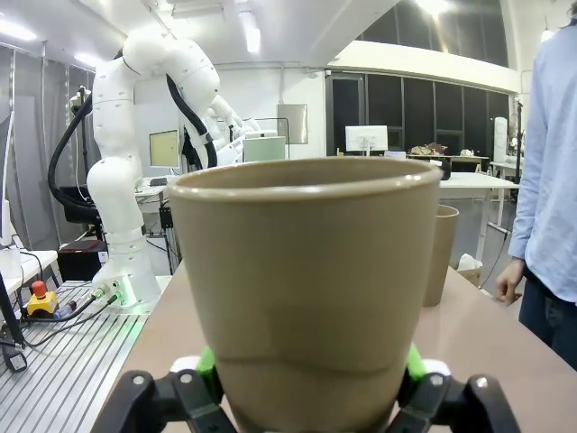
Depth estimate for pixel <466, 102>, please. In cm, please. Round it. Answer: I'd say 555 cm.
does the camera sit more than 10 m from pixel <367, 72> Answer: no
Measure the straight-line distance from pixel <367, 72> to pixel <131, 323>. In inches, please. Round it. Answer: Roughly 237 in in a straight line.
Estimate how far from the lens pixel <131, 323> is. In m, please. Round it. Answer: The camera is 0.72 m from pixel <131, 323>.
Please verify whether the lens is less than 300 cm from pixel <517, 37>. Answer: no
